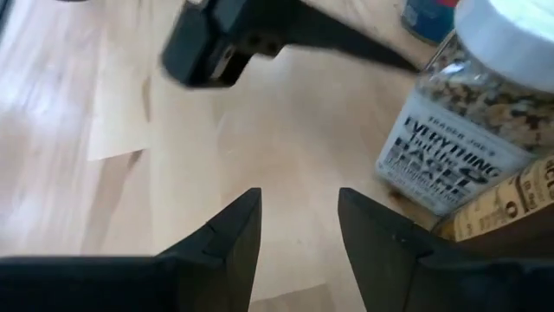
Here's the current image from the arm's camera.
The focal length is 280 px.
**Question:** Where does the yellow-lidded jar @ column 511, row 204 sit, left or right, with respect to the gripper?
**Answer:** The yellow-lidded jar @ column 511, row 204 is positioned to the gripper's right.

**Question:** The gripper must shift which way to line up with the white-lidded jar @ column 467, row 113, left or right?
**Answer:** To line up with the white-lidded jar @ column 467, row 113, the gripper must shift right.

